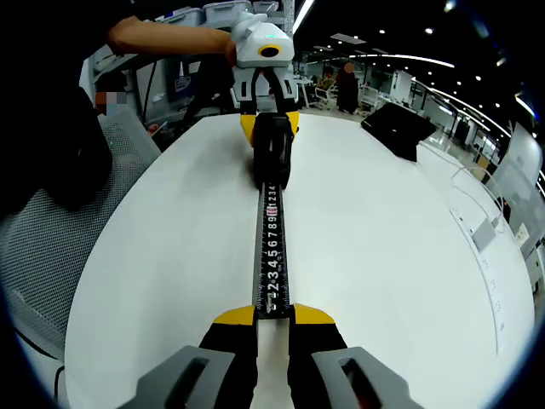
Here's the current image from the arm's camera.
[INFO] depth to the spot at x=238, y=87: 20 centimetres
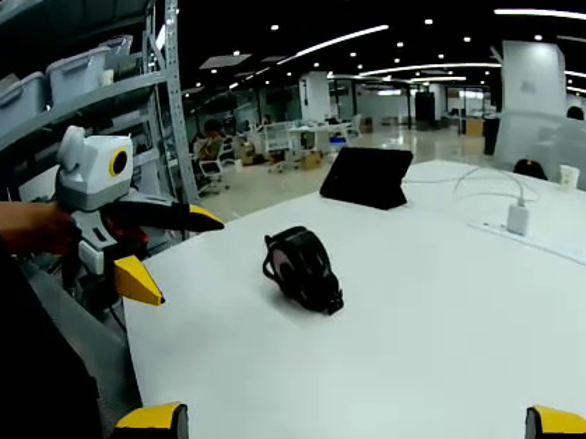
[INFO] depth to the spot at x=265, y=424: 20 centimetres
